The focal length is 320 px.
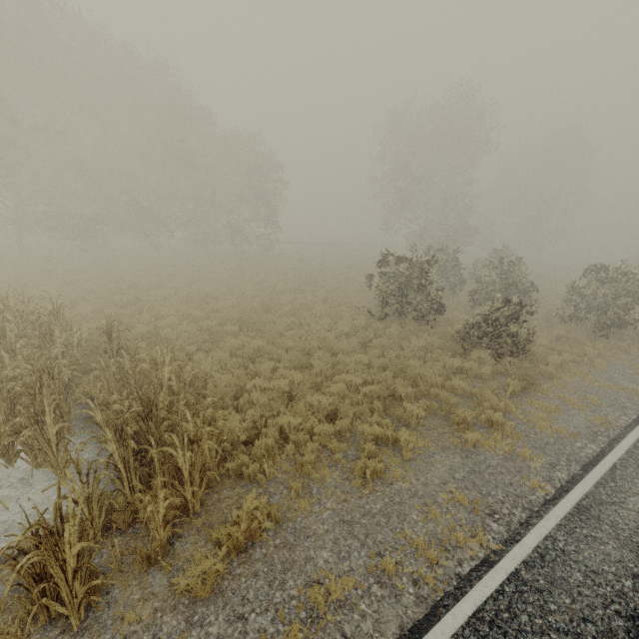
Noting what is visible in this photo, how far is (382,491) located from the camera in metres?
5.78

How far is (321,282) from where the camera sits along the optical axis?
2214 centimetres

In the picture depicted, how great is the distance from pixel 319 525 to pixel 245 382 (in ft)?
14.2

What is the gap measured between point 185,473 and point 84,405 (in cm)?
490

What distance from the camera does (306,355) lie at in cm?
1165

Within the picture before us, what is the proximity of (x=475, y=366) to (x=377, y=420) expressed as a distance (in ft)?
16.5

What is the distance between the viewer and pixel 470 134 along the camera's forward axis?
1276 inches

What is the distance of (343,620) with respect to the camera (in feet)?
12.7

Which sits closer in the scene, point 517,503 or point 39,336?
point 517,503

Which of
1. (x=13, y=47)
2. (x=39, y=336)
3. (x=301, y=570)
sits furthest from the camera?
(x=13, y=47)

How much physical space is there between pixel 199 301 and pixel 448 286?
16103mm

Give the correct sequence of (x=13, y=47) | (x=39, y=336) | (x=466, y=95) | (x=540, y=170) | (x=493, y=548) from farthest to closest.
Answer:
1. (x=540, y=170)
2. (x=466, y=95)
3. (x=13, y=47)
4. (x=39, y=336)
5. (x=493, y=548)

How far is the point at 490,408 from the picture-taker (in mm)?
8391

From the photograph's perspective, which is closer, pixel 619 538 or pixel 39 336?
pixel 619 538

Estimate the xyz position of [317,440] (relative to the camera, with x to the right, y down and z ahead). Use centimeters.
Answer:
(-5, 262, 690)

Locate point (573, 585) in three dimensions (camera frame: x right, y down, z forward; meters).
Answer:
(3.39, 3.55, 4.26)

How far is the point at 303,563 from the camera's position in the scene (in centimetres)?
448

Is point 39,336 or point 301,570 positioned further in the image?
point 39,336

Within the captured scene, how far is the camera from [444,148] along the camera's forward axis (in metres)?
33.5

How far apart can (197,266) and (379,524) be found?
24.6 metres
